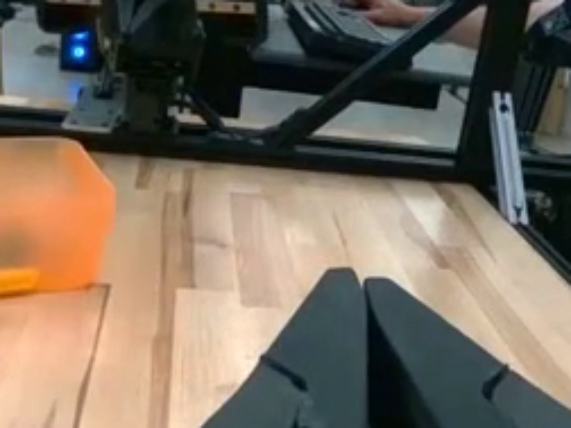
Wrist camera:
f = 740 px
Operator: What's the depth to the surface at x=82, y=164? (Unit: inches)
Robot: Approximately 18.4 inches.
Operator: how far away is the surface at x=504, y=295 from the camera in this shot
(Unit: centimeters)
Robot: Approximately 55.1 centimeters.
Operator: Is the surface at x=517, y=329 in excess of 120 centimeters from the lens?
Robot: No.
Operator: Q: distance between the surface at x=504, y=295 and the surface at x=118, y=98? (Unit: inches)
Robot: Approximately 17.9 inches.
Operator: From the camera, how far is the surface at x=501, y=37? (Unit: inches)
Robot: Approximately 29.8 inches.
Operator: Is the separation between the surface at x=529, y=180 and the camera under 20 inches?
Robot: No.
